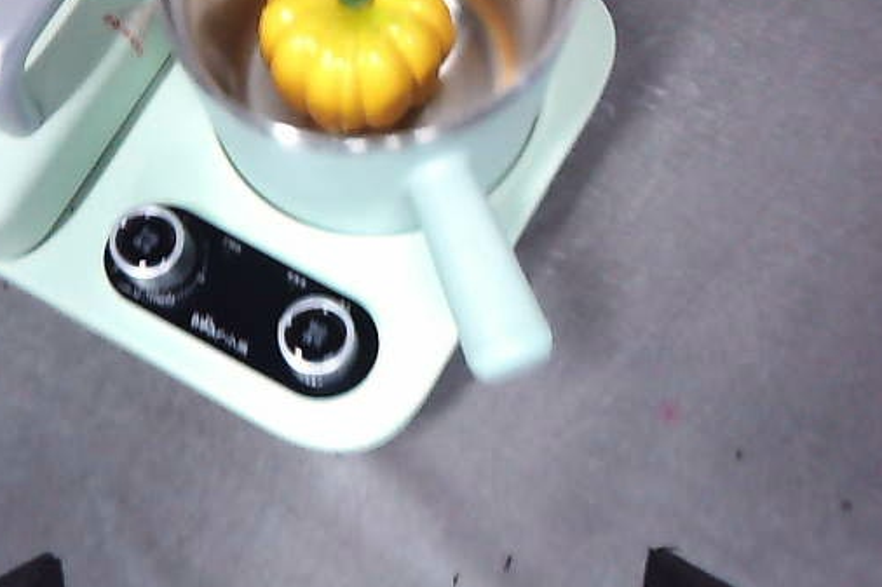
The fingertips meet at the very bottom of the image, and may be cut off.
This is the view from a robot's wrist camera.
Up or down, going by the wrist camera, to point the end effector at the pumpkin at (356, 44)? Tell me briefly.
Up, toward the pumpkin at (356, 44).
